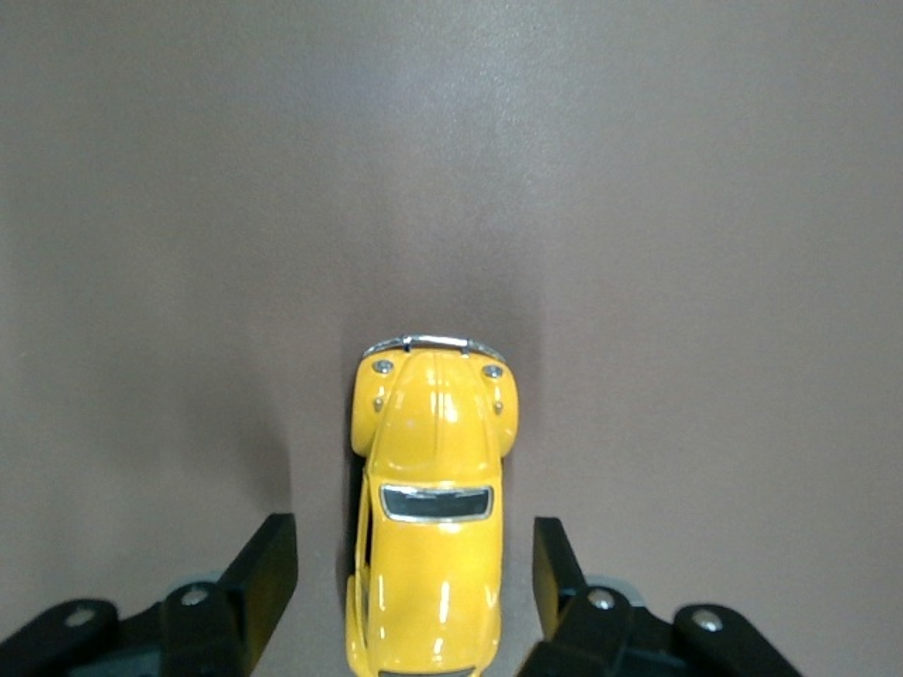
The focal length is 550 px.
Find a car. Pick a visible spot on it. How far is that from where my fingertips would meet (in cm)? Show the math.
Where the fingertips would meet: at (419, 539), depth ≈ 16.4 cm
Car: at (431, 508), depth ≈ 13.6 cm
Ahead = object depth - fingertip depth = 13.6 - 16.4 = -2.8 cm
Right of the fingertips ≈ 0.5 cm
Down from the fingertips ≈ -1.8 cm
Distance = √(ahead² + right² + down²) = √((-2.8)² + 0.5² + (-1.8)²) = 3.4 cm
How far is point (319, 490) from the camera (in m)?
0.167
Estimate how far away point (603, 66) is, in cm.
16.8
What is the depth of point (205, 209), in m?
0.155
